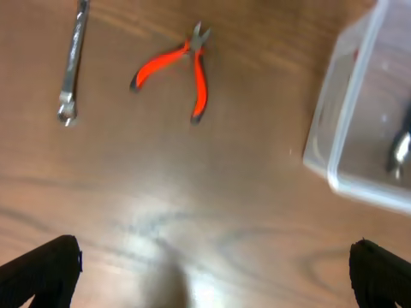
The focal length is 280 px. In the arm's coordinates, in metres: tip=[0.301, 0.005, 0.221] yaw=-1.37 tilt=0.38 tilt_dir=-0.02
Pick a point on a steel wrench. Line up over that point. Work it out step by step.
Steel wrench: pixel (73, 60)
Going straight down, the gripper lands at: (198, 165)
Error right in the image: about -0.138 m
Error up in the image: about 0.117 m
Image right, in the arm's axes = (cos(yaw), sin(yaw)) = (cos(-1.37), sin(-1.37)) = (0.199, -0.980)
Image up, in the arm's axes = (-sin(yaw), cos(yaw)) = (0.980, 0.199)
Move = error right * image right + error up * image up = -0.138 * (0.199, -0.980) + 0.117 * (0.980, 0.199) = (0.087, 0.159) m
Target = tip + move = (0.301, 0.005) + (0.087, 0.159) = (0.388, 0.164) m
Distance to move = sqrt(0.087^2 + 0.159^2) = 0.181 m
Lined up before the move (within 0.02 m)? 0.181 >= 0.02, so no
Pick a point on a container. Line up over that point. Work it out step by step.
Container: pixel (343, 128)
Going straight down, the gripper lands at: (198, 165)
Error right in the image: about 0.120 m
Error up in the image: about 0.044 m
Image right, in the arm's axes = (cos(yaw), sin(yaw)) = (cos(-1.37), sin(-1.37)) = (0.199, -0.980)
Image up, in the arm's axes = (-sin(yaw), cos(yaw)) = (0.980, 0.199)
Move = error right * image right + error up * image up = 0.120 * (0.199, -0.980) + 0.044 * (0.980, 0.199) = (0.067, -0.109) m
Target = tip + move = (0.301, 0.005) + (0.067, -0.109) = (0.368, -0.104) m
Distance to move = sqrt(0.067^2 + (-0.109)^2) = 0.128 m
Lined up before the move (within 0.02 m)? 0.128 >= 0.02, so no
